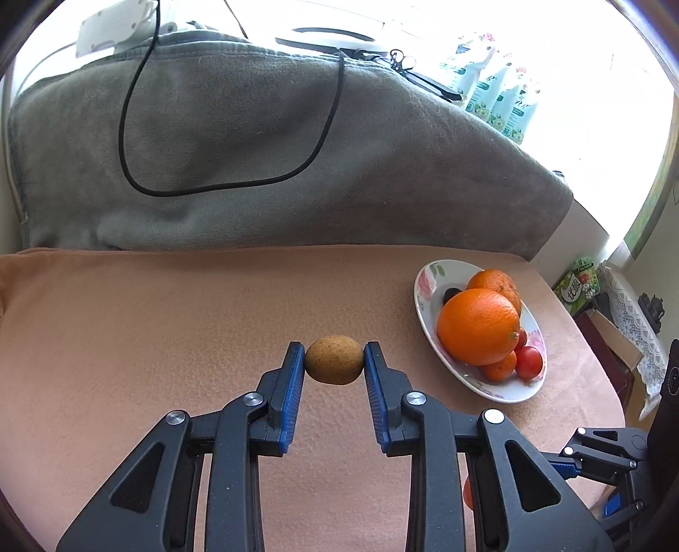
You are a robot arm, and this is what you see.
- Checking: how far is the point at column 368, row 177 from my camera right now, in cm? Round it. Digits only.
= 21
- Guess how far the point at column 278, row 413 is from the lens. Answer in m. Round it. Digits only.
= 0.07
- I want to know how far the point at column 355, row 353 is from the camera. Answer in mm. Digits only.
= 115
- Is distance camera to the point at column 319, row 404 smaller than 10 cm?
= No.
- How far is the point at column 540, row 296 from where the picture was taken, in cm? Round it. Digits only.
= 35
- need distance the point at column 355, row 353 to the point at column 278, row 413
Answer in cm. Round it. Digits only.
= 5
